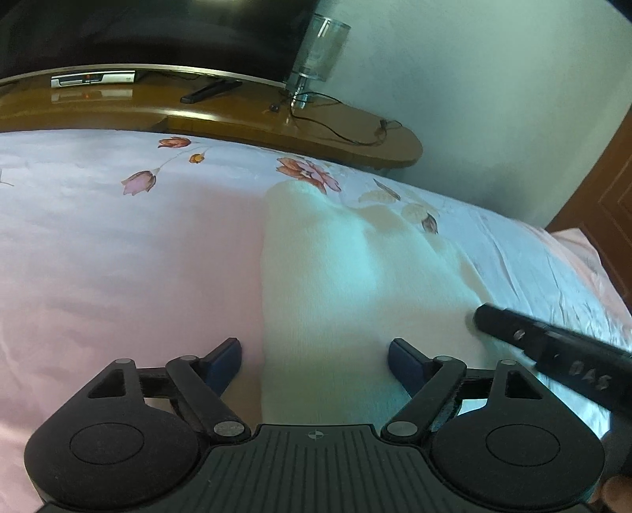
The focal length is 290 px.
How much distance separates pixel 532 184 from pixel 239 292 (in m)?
1.752

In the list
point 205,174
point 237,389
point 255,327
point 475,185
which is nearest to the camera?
point 237,389

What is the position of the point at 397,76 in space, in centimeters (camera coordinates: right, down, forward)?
(29.2, -69.8, 85.4)

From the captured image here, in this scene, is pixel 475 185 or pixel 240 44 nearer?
pixel 240 44

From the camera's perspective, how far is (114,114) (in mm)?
466

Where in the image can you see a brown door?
(608, 213)

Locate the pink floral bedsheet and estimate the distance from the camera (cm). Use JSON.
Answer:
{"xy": [119, 257], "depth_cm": 16.0}

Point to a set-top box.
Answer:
(93, 80)

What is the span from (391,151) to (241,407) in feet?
2.488

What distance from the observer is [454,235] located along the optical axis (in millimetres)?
347

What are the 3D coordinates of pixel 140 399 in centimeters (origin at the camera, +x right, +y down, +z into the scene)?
(-4.9, 3.6, 6.7)

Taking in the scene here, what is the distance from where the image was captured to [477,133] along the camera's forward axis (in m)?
1.053

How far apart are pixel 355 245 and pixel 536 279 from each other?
0.379 meters

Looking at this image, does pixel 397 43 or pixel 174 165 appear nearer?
pixel 174 165

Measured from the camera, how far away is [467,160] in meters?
1.151

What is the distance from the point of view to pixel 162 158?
245 mm

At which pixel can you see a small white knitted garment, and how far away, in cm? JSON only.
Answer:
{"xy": [348, 268], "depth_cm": 17.3}

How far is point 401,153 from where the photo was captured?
29.63 inches

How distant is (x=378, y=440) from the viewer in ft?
0.189

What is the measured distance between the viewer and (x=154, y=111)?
48.9 cm

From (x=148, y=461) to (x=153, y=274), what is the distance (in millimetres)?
143
